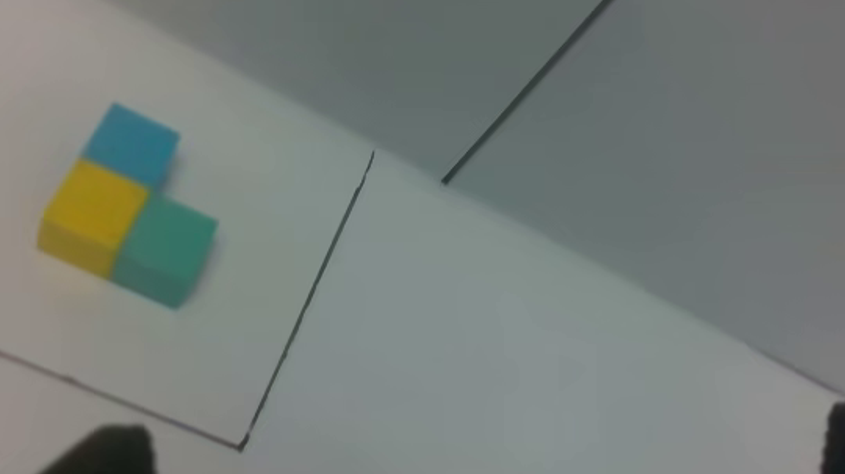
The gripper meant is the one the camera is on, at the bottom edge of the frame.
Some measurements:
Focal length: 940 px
**Question:** Along the gripper's pointing direction, would the template @ (118, 210) lie beyond a 18 cm advance?
**Answer:** Yes.

**Question:** To center the gripper on the template @ (118, 210), go left or right? Answer in a sentence.
**Answer:** To center on the template @ (118, 210), the arm must translate left.

